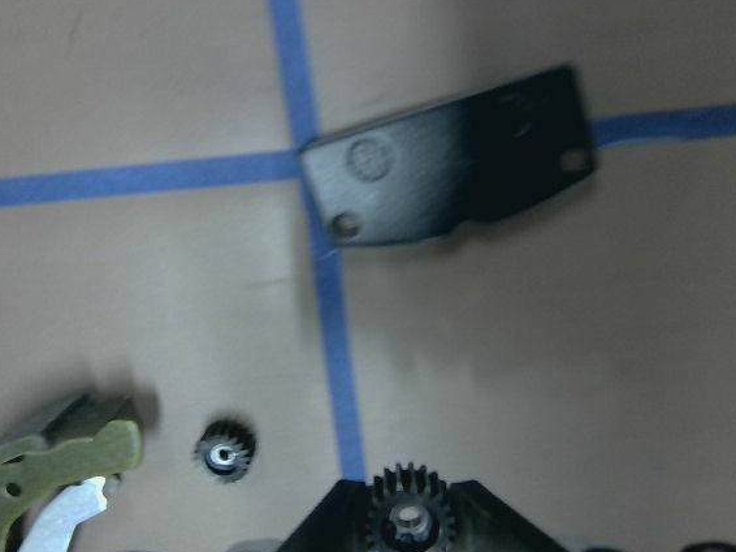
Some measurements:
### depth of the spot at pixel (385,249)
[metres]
0.210 metres

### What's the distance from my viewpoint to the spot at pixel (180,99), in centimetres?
20.1 centimetres

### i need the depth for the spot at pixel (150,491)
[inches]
9.4 inches

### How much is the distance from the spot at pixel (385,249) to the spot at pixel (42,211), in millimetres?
122 millimetres

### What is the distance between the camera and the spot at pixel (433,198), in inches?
7.7 inches

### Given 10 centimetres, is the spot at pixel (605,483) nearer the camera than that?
No

